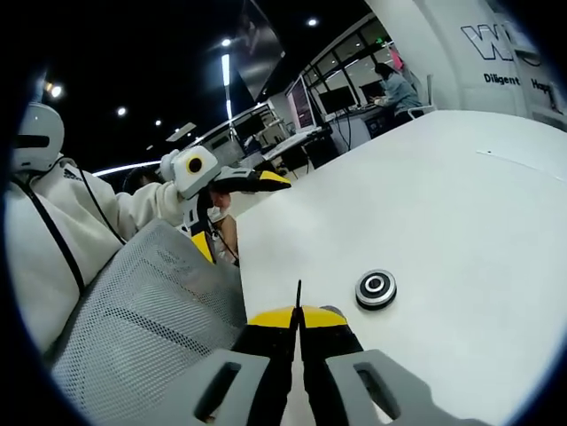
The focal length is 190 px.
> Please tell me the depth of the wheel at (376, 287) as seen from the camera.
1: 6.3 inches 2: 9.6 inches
1
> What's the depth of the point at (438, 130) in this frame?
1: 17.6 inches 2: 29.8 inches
1
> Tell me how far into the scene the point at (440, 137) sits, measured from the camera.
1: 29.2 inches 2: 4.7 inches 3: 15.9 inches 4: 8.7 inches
3
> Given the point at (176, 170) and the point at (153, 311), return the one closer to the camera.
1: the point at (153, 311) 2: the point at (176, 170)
1
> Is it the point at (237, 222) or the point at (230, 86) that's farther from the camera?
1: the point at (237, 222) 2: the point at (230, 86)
2
